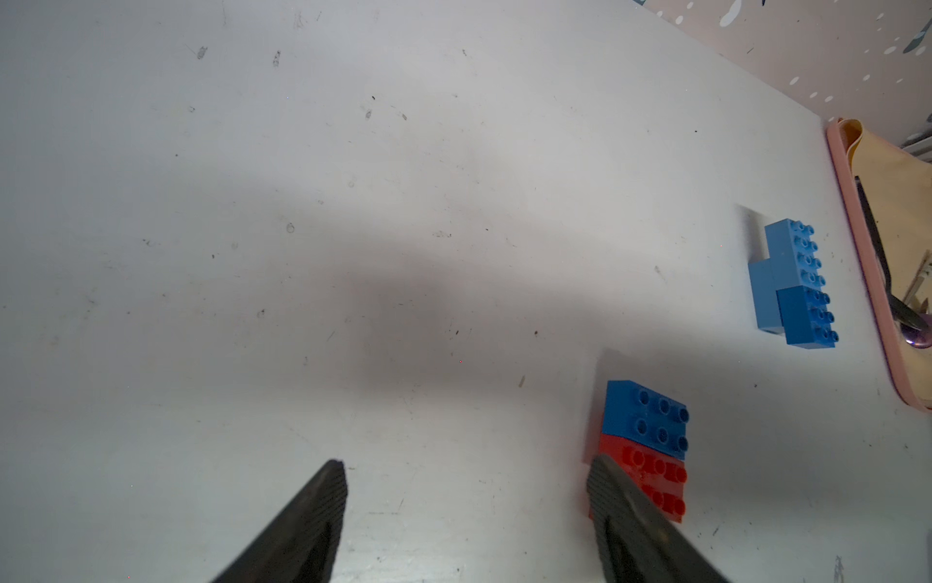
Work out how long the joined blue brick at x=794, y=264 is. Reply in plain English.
close to 6 centimetres
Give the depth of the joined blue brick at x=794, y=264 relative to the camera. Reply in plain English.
Maybe 30 centimetres.
